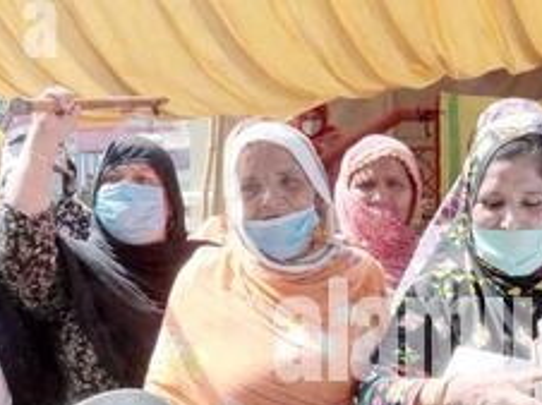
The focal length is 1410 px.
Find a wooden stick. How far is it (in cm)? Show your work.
Location: (89, 104)
Edges: (10, 106), (169, 99)
Apparent size = √((169 − 10)² + (106 − 99)²) = 159 px
Actual size ≈ 35.3 cm
Depth = focal length × actual size ÷ apparent size = 1410 × 35.3 ÷ 159 = 313.0 cm
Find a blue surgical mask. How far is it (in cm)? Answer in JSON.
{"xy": [514, 250], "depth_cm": 277.6}
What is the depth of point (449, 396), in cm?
259.3
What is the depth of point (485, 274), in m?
2.831
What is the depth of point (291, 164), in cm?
294.2
